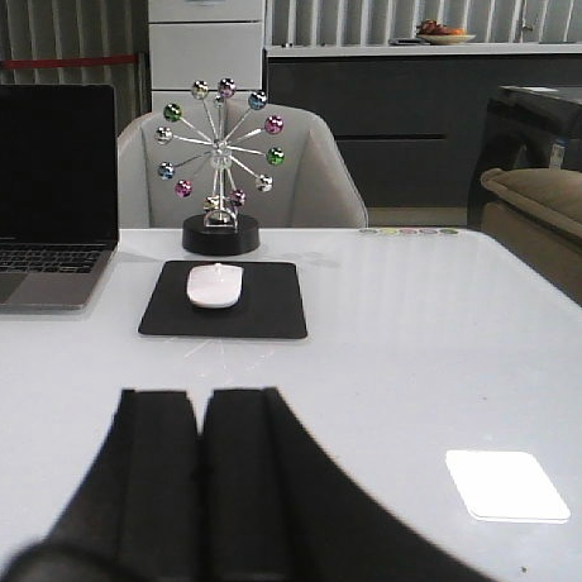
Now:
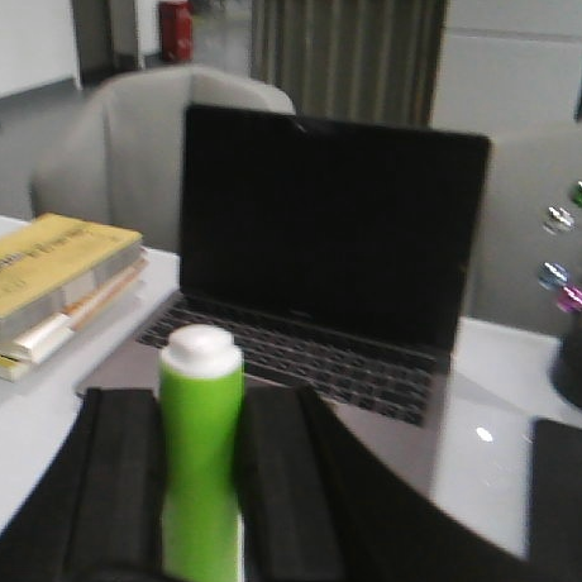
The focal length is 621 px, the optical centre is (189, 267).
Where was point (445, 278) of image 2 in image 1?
[101, 186]
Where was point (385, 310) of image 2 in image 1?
[67, 220]
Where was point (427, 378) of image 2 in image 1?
[97, 253]
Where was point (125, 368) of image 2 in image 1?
out of view
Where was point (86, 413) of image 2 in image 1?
on the gripper
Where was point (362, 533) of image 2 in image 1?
on the gripper
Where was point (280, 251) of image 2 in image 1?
out of view
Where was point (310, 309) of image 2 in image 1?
[13, 232]
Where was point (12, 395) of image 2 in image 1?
out of view
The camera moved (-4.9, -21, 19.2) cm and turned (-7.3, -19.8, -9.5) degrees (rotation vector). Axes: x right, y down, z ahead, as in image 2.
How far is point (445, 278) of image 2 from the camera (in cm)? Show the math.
Match in image 1: (101, 186)
Lens distortion: small
Without the rotation = (101, 186) rotated by (7.3, 19.8, 9.5) degrees = (340, 106)
Shift in y = 106 − 278 = -172 px
Pixels from centre = 106 − 267 = -161 px
Depth = (focal length × move down − pixels from centre × move ahead) / shift = (621 × (-21) − (-161) × 19.2) / (-172) = (-13041 − (-3091.2)) / (-172) = -9949.8 / (-172) = 57.8 cm
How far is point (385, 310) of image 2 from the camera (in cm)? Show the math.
Match in image 1: (67, 220)
Lens distortion: small
Without the rotation = (67, 220) rotated by (7.3, 19.8, 9.5) degrees = (299, 137)
Shift in y = 137 − 310 = -173 px
Pixels from centre = 137 − 267 = -130 px
Depth = (focal length × move down − pixels from centre × move ahead) / shift = (621 × (-21) − (-130) × 19.2) / (-173) = (-13041 − (-2496)) / (-173) = -10545 / (-173) = 61.0 cm
